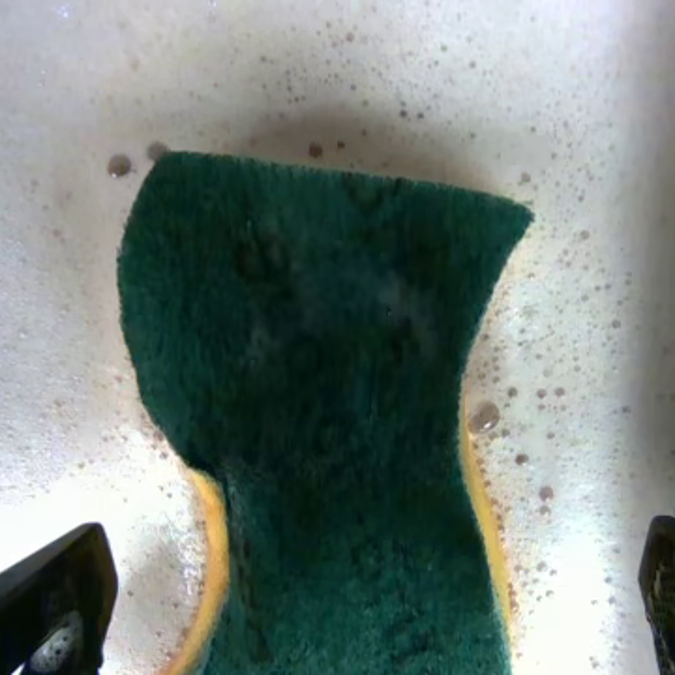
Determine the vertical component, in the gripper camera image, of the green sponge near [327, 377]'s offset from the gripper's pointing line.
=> 0.023 meters up
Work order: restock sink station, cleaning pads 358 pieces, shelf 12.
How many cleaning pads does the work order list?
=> The work order lists 358 pieces.
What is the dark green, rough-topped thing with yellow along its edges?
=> It looks like a kitchen scrubbing sponge.
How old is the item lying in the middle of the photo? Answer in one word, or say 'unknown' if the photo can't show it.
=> Unknown
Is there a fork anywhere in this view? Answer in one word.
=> No
